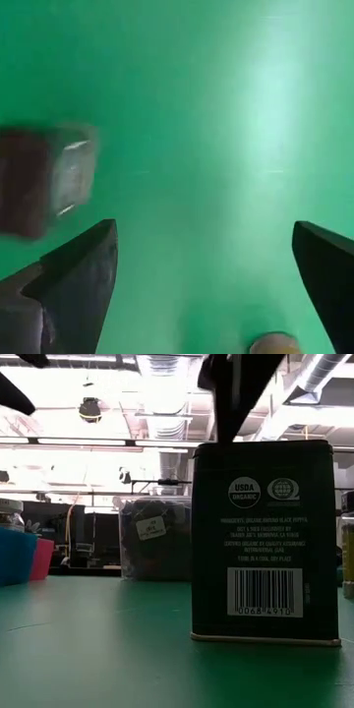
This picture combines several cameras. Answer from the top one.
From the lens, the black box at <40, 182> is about 156 mm away.
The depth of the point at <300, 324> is 260 mm.
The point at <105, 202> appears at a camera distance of 243 mm.
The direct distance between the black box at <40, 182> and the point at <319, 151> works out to 190 mm.
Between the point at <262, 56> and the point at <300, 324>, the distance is 212 mm.
